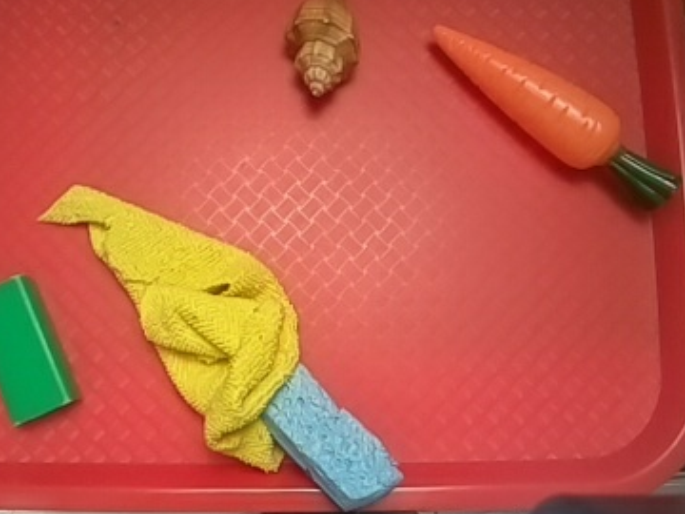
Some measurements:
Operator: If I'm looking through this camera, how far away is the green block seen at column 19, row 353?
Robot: It's 27 cm away.
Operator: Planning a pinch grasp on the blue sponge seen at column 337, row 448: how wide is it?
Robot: Looks like 3 cm.
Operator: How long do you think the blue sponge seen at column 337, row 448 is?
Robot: I make the blue sponge seen at column 337, row 448 about 6 cm.
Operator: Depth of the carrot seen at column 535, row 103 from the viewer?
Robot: Somewhere near 27 cm.
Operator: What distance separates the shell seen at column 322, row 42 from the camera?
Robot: Close to 27 cm.
